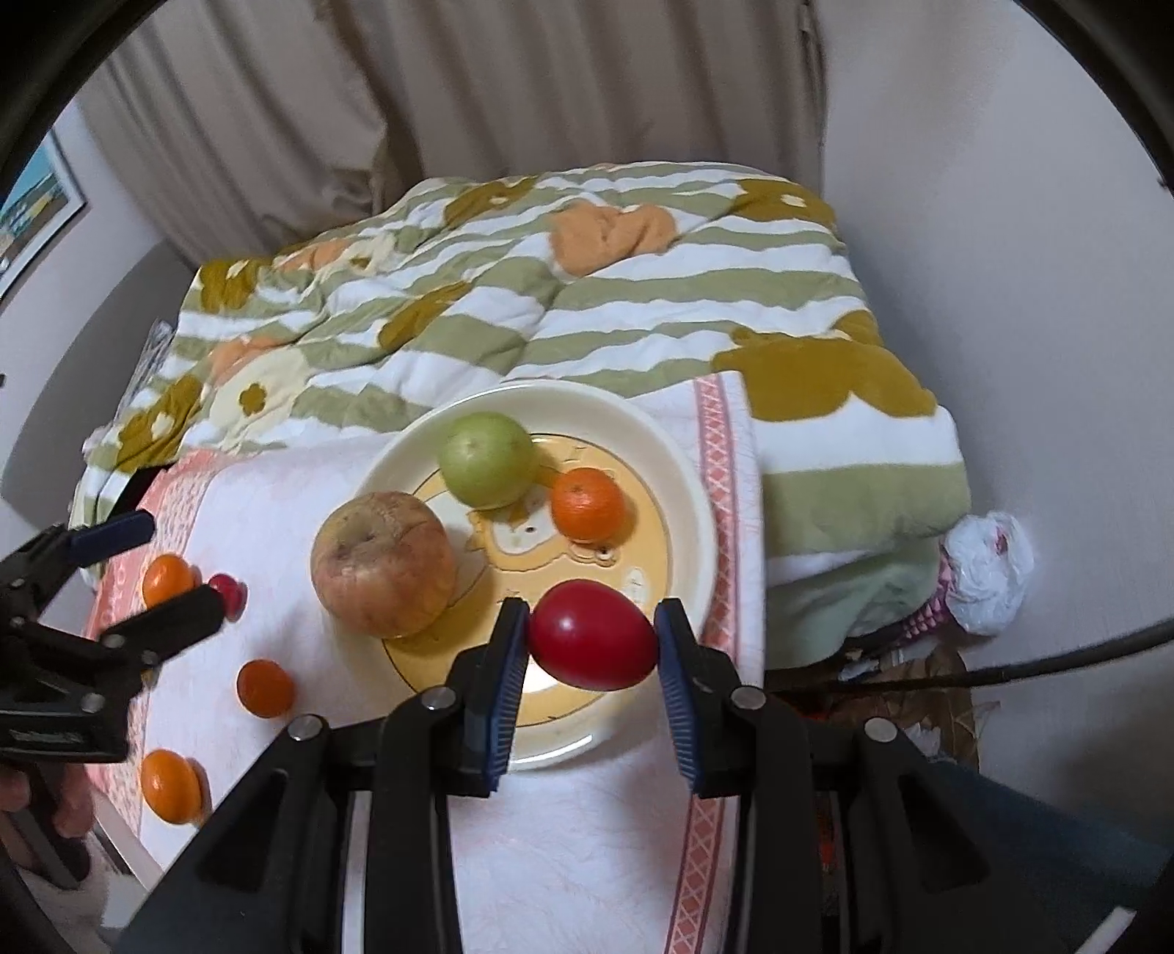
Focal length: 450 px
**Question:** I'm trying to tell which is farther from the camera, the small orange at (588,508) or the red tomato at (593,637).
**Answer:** The small orange is the farther one.

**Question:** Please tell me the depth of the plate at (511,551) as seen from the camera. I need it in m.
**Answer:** I'd estimate 0.233 m.

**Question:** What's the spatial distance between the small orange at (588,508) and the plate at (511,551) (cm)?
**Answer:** Just about 5.4 cm.

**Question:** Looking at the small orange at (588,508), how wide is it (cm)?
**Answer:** That'd be about 3.5 cm.

